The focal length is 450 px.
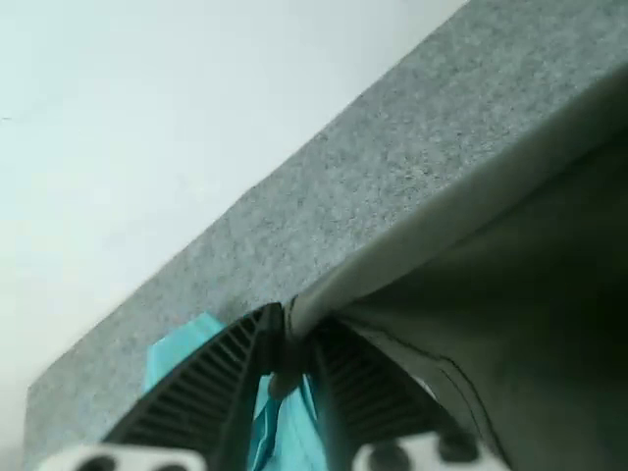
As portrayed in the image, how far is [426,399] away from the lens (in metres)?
0.090

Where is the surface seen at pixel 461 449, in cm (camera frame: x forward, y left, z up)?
(7.5, -2.6, -3.6)

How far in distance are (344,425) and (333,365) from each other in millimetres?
19

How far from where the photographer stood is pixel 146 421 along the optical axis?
8.4 centimetres

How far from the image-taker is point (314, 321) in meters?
0.123

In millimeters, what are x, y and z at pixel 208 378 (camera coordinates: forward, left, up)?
(98, 21, -32)

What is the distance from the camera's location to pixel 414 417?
0.086 metres

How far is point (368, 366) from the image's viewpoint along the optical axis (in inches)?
3.99

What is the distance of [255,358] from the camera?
111mm

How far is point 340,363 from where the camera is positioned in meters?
0.103

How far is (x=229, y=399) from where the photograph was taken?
9.2 cm

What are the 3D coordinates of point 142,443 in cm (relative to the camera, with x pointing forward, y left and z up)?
(7.9, 2.9, -3.7)

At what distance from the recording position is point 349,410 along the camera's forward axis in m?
0.089
